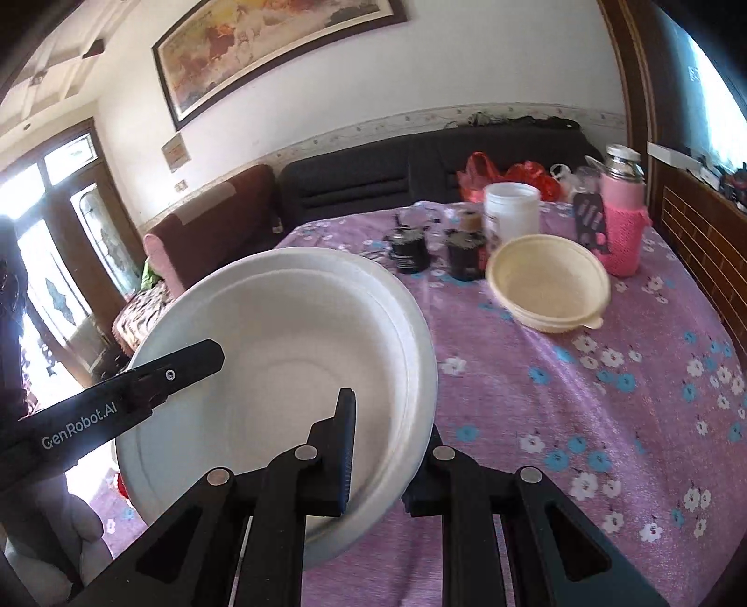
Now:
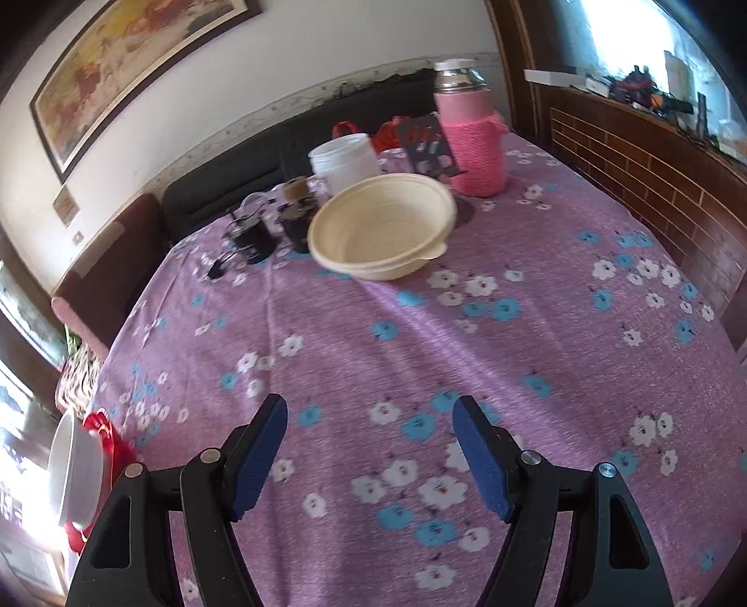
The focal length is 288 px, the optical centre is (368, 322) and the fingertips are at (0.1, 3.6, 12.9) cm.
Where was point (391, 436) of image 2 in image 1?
[534, 464]
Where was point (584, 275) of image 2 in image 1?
[681, 369]
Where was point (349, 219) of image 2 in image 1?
[516, 266]
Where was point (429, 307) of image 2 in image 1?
[577, 366]
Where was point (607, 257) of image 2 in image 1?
[699, 357]
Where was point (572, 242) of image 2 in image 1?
[678, 338]
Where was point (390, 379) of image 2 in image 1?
[539, 418]
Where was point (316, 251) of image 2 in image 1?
[494, 288]
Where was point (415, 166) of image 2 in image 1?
[579, 237]
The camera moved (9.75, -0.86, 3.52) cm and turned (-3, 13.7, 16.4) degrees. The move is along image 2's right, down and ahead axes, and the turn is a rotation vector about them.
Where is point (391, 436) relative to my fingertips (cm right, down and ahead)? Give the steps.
Same point in image 1: (534, 464)
Lens distortion: too large to triangulate
Depth ≈ 18.3 cm
Right of the camera ≈ 1.5 cm
Down from the camera ≈ 7.7 cm
Offset = (right, down, depth) − fingertips = (1.5, 7.7, 18.3) − (0.1, 3.6, 12.9) = (1.4, 4.1, 5.4) cm
Between the fingers? no
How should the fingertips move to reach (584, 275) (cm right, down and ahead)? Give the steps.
Same point in image 1: (681, 369)
Lens distortion: too large to triangulate
Depth ≈ 20.8 cm
Right of the camera ≈ 20.0 cm
Down from the camera ≈ -4.4 cm
Offset = (right, down, depth) − fingertips = (20.0, -4.4, 20.8) − (0.1, 3.6, 12.9) = (19.9, -8.0, 7.9) cm
Between the fingers? no
